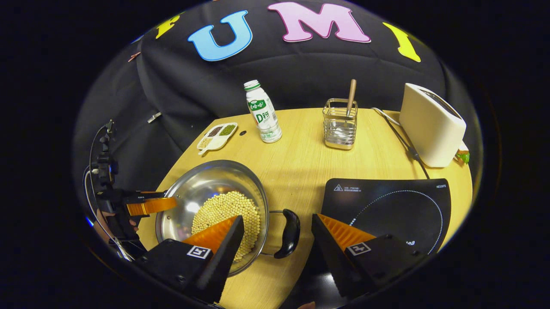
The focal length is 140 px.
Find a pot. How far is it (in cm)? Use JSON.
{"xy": [202, 184], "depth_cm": 28.3}
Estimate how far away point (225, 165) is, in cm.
26.4
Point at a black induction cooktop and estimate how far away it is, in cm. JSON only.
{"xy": [386, 206], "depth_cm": 14.4}
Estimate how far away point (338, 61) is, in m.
0.390
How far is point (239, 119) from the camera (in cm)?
63.3
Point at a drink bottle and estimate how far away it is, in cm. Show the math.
Position in the image: (263, 112)
Opposite edges: (252, 115), (274, 106)
Size in the image = √((274 − 252)² + (115 − 106)²) = 24 px
Actual size ≈ 6.2 cm
Depth = focal length × actual size ÷ size in the image = 140 × 6.2 ÷ 24 = 36.2 cm
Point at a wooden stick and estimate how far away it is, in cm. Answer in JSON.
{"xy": [352, 96], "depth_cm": 27.8}
